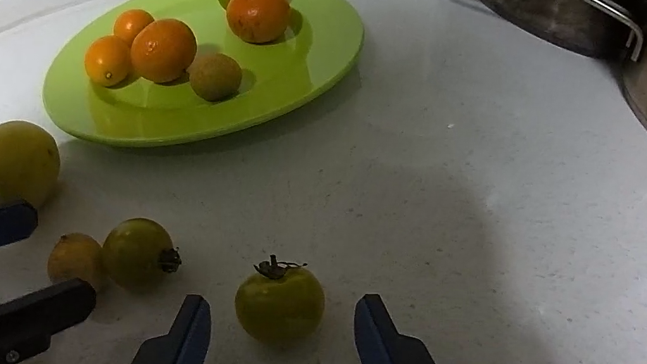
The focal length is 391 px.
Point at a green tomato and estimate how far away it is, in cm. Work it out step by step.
Pixel: (278, 299)
Endpoints: (254, 339), (307, 268)
Apparent size = √((307 − 254)² + (339 − 268)²) = 89 px
True size ≈ 3.0 cm
Distance = focal length × true size / apparent size = 391 × 3.0 / 89 = 13.2 cm
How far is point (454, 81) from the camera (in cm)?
22.7
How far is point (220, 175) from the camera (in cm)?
18.7
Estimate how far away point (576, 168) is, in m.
0.178
